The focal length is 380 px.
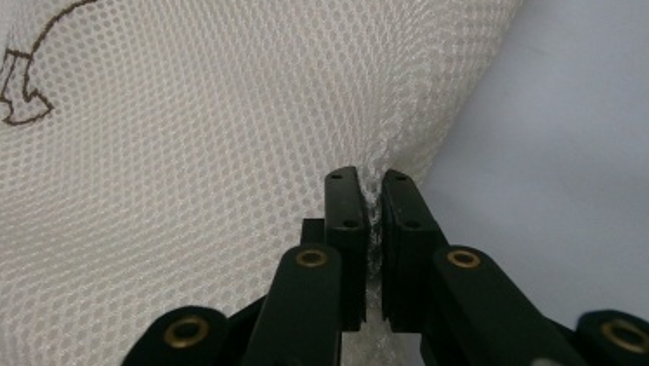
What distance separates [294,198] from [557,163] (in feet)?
0.295

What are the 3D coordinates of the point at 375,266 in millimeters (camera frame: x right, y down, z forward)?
(13, 20, 91)

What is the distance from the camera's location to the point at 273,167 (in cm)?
13.3

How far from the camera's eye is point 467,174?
0.128 m

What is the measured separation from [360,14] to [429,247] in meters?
0.102

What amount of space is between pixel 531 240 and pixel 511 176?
0.073ft

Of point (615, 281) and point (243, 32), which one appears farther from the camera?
point (243, 32)

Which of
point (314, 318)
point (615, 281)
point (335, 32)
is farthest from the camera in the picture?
point (335, 32)

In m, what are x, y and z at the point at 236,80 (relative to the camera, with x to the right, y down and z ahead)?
(-0.036, -0.042, 0.155)

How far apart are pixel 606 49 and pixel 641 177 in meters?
0.052

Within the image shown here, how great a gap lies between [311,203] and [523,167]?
73 millimetres

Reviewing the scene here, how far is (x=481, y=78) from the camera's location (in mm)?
141

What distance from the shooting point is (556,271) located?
113 mm

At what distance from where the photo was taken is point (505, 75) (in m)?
0.140

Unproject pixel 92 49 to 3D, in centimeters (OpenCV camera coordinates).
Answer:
(-10.6, -6.1, 17.4)

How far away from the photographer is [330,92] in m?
0.138

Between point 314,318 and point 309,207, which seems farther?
point 309,207

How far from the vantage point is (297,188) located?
0.127m

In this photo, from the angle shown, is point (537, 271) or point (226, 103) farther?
point (226, 103)

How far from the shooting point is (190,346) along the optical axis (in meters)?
0.054

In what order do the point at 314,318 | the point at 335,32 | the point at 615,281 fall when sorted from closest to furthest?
the point at 314,318, the point at 615,281, the point at 335,32

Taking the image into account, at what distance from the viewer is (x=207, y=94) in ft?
0.520
